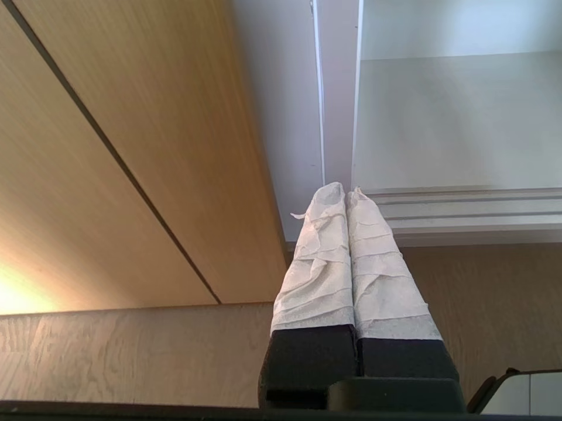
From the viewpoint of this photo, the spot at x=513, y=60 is 1.101 m away.
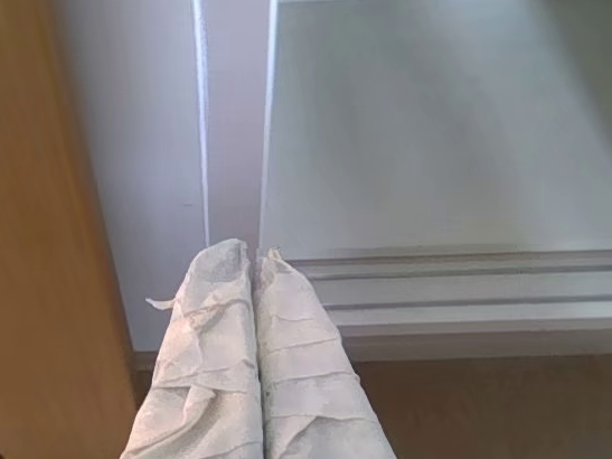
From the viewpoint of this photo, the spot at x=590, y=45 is 1.210 m away.
